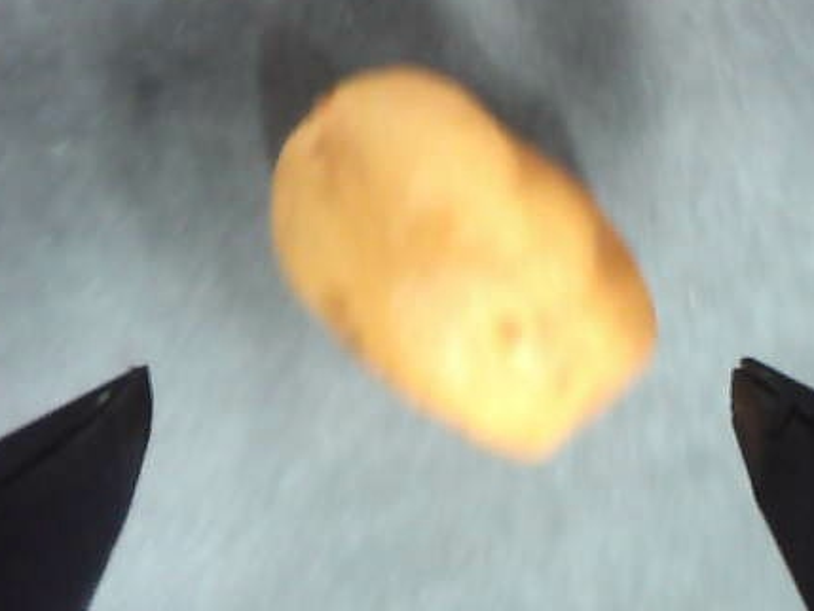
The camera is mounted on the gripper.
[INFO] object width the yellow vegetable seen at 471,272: 5.7 cm
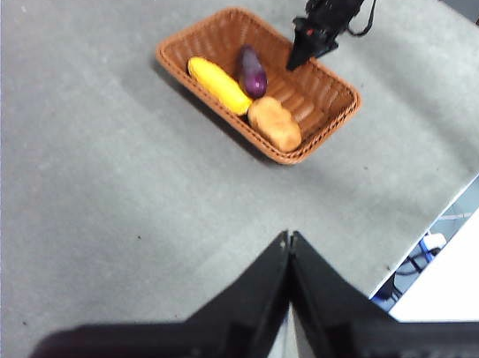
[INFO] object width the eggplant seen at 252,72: 3.8 cm
